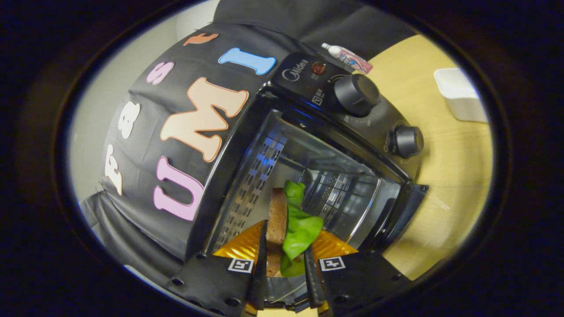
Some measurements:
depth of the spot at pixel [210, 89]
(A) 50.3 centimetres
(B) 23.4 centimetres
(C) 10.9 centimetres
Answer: (A) 50.3 centimetres
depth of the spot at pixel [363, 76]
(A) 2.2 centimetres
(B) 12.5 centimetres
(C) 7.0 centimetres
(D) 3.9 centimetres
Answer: (C) 7.0 centimetres
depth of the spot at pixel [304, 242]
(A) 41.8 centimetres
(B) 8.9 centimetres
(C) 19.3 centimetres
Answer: (B) 8.9 centimetres
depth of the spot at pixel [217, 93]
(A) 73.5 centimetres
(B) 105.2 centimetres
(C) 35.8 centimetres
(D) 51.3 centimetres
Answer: (D) 51.3 centimetres
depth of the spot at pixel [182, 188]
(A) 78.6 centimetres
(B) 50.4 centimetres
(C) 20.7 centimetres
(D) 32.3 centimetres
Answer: (B) 50.4 centimetres
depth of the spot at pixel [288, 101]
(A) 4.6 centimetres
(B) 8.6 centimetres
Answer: (B) 8.6 centimetres
